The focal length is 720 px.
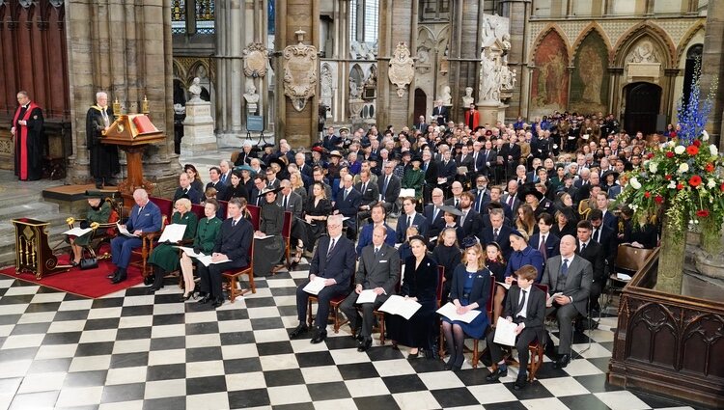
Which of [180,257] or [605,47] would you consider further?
[605,47]

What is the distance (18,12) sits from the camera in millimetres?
14477

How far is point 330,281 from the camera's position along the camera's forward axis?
8.43 meters

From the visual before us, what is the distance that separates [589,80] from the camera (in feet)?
103

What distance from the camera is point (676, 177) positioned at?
7.09 meters

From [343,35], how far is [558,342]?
24.0 metres

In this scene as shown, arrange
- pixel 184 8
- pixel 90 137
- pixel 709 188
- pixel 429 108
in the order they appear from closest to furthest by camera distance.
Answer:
pixel 709 188, pixel 90 137, pixel 184 8, pixel 429 108

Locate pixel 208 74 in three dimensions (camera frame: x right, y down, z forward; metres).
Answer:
(-6.04, -5.14, 28.28)

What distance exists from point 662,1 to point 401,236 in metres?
23.6

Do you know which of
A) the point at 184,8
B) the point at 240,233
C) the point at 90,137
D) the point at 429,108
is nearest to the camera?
the point at 240,233

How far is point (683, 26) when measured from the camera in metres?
28.4

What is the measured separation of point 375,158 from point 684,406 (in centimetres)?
1013

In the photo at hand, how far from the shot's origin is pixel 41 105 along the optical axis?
14453 millimetres

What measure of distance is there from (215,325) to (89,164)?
578 centimetres

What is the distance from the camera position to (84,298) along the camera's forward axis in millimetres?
9531

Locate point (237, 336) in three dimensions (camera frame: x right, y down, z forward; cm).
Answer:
(-146, 154, 842)

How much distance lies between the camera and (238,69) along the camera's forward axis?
24.2m

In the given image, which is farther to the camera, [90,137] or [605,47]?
[605,47]

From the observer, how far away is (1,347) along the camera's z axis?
792 centimetres

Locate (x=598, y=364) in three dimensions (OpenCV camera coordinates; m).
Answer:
(2.61, 1.76, 7.89)

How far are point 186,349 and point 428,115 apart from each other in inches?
1120

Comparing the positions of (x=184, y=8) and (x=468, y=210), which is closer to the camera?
(x=468, y=210)

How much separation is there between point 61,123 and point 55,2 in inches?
90.3
